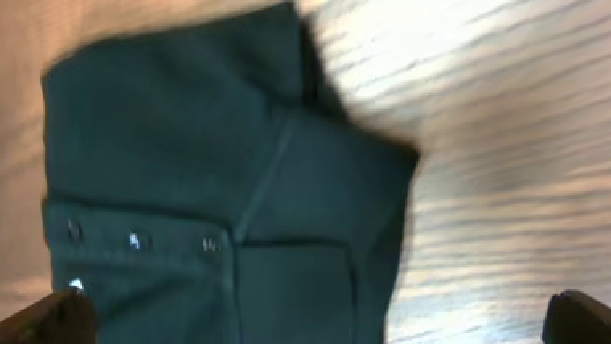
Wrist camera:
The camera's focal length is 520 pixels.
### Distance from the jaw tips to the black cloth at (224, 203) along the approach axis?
Around 0.146 metres to go.

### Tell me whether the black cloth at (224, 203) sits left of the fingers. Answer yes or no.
Yes

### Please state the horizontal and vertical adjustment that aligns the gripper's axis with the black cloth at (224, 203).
It's 0.047 metres to the left and 0.070 metres down.

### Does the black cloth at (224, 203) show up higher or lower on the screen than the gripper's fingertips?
In the image, the black cloth at (224, 203) appears higher than the gripper's fingertips.

